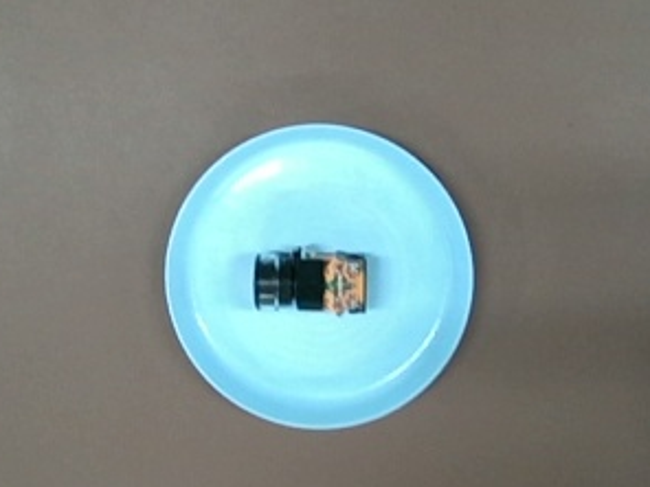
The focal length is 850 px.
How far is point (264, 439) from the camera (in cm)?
55.2
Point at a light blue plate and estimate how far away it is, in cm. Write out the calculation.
Position in the image: (299, 185)
Edge pixels: (165, 277), (473, 277)
Span in pixels = 473 - 165 = 308 px
Physical span ~ 18.6 cm
Depth = focal length * physical span / span in pixels = 850 * 18.6 / 308 = 51.3 cm
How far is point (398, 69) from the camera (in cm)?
50.7
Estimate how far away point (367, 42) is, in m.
0.506
